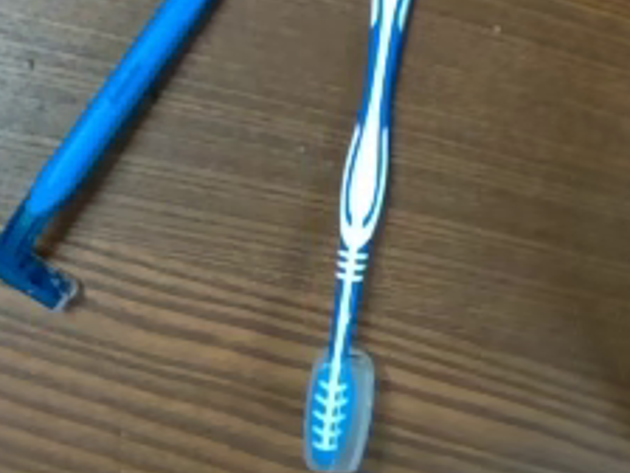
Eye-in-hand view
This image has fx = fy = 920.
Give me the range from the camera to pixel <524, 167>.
That's 30.1 centimeters.
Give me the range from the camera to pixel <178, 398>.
That's 29.3 centimeters.
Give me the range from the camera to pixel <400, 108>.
That's 29.6 centimeters.
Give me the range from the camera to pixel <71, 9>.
That's 28.5 centimeters.
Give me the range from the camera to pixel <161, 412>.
That's 29.3 centimeters.
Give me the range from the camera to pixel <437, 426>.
That's 30.2 centimeters.
